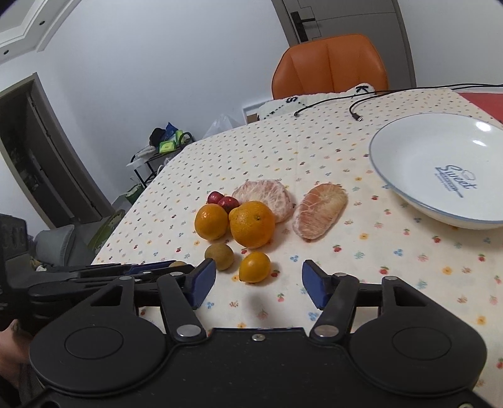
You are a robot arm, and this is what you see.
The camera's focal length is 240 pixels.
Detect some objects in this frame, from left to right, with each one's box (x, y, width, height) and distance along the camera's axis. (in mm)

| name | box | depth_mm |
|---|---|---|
| orange fruit | [194, 204, 35, 36] | 234 |
| white plastic bag | [202, 114, 38, 25] | 1580 |
| orange fruit | [229, 201, 46, 48] | 203 |
| peeled pomelo segment | [232, 180, 61, 43] | 251 |
| orange fruit | [239, 252, 32, 31] | 182 |
| orange leather chair | [272, 34, 116, 65] | 736 |
| gray door | [273, 0, 142, 89] | 1190 |
| peeled pomelo segment | [292, 184, 56, 55] | 209 |

